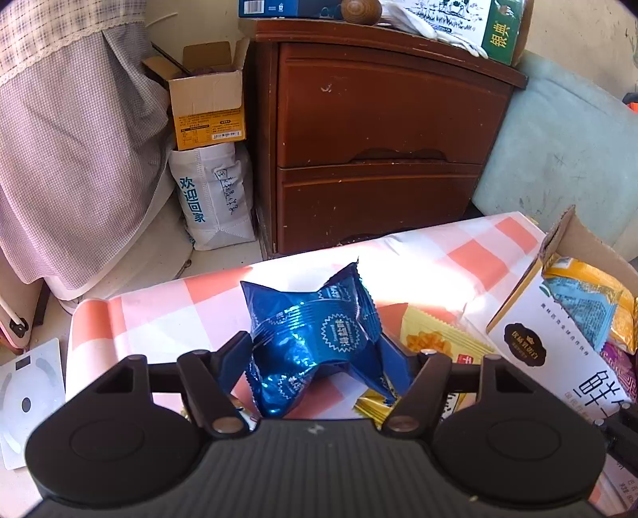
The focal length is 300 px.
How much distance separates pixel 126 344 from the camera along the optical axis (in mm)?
173

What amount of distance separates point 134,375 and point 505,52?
1.822 feet

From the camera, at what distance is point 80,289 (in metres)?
0.439

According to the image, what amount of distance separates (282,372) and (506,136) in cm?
60.2

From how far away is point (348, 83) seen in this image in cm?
34.1

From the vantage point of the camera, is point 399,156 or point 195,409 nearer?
point 195,409

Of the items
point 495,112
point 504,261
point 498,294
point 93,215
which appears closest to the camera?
point 498,294

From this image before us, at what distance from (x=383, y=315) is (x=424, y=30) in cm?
39.8

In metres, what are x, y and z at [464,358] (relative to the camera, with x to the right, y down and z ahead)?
(0.097, 0.059, 0.170)

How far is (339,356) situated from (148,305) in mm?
153

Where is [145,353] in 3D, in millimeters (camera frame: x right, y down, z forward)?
(-115, 58, 171)

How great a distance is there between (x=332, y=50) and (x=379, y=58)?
0.223 ft

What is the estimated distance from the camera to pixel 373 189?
0.494 metres

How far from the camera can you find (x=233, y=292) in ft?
0.701

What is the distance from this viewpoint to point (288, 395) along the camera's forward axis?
0.418 ft

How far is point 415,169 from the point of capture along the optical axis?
48.7 cm

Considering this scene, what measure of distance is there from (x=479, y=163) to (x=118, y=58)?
0.670 m

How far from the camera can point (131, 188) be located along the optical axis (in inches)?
15.49

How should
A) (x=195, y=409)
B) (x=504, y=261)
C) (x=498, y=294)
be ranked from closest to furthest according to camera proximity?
(x=195, y=409) < (x=498, y=294) < (x=504, y=261)

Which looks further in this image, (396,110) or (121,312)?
(396,110)

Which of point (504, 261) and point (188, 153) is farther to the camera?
point (188, 153)

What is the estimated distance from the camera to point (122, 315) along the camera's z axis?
7.43 inches

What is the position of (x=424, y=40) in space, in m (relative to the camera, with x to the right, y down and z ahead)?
(0.146, -0.304, 0.290)
